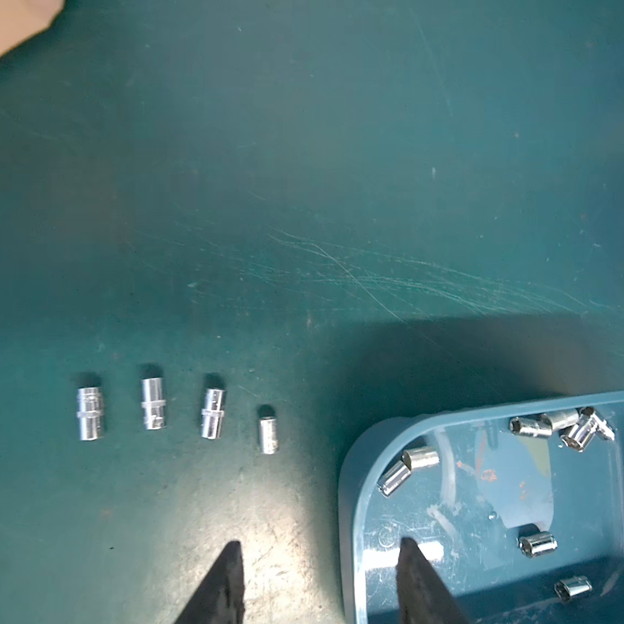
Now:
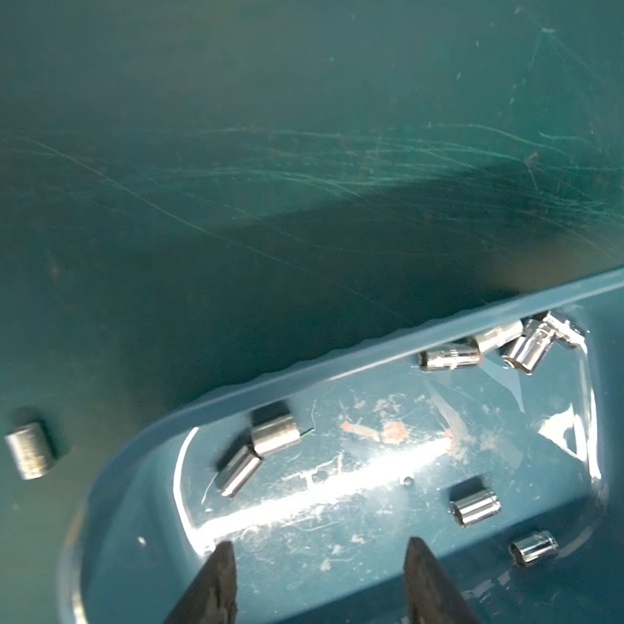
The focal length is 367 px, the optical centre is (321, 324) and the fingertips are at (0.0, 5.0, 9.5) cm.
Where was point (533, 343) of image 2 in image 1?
[585, 430]
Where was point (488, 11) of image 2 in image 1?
[566, 228]
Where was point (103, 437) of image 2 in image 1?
[308, 436]
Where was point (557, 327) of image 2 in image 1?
[598, 423]
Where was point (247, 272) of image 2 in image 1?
[416, 347]
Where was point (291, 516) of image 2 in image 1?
[414, 524]
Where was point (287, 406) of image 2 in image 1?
[428, 440]
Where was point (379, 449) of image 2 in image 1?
[478, 486]
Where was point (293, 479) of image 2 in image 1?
[420, 495]
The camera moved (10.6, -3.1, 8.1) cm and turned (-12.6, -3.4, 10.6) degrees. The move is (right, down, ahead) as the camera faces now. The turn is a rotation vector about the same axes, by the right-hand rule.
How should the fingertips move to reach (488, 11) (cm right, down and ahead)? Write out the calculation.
In image 1: (566, 228)
Lens distortion: small
With the camera's turn undone = (566, 228) rotated by (12.6, 3.4, -10.6) degrees = (594, 74)
Shift in x = 594 - 488 = 106 px
Pixels from centre = 594 - 321 = 273 px
Depth = (focal length × move right - pixels from centre × move ahead) / shift = (367 × 10.6 - 273 × 8.1) / 106 = (3890.2 - 2211.3) / 106 = 1678.9 / 106 = 15.8 cm
Right of the camera ≈ 7.2 cm
Down from the camera ≈ -12.6 cm
Offset = (right, down, depth) - fingertips = (7.2, -12.6, 15.8) - (0.0, 5.0, 9.5) = (7.2, -17.6, 6.3) cm
Between the fingers? no
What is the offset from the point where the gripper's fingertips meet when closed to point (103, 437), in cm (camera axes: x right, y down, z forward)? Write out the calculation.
In image 1: (308, 436)
Lens distortion: small
With the camera's turn undone = (308, 436) rotated by (12.6, 3.4, -10.6) degrees = (343, 351)
Shift in x = 343 - 103 = 240 px
Pixels from centre = 343 - 321 = 22 px
Depth = (focal length × move right - pixels from centre × move ahead) / shift = (367 × 10.6 - 22 × 8.1) / 240 = (3890.2 - 178.2) / 240 = 3712 / 240 = 15.5 cm
Right of the camera ≈ -9.2 cm
Down from the camera ≈ 4.5 cm
Offset = (right, down, depth) - fingertips = (-9.2, 4.5, 15.5) - (0.0, 5.0, 9.5) = (-9.2, -0.5, 6.0) cm
Between the fingers? no
